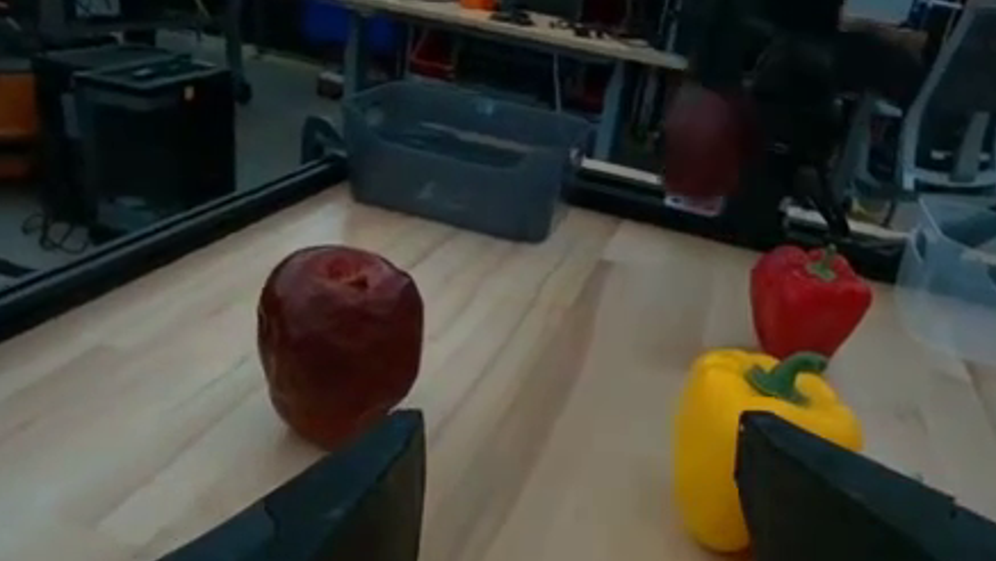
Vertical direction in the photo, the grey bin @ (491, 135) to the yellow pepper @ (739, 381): down.
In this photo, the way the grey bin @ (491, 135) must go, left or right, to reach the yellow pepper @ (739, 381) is right.
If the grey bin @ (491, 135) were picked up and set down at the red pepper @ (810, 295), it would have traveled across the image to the right.
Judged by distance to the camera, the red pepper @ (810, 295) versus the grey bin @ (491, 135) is closer.
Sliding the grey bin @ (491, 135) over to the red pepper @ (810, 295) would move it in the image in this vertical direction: down.
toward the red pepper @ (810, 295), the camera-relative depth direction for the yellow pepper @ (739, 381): farther
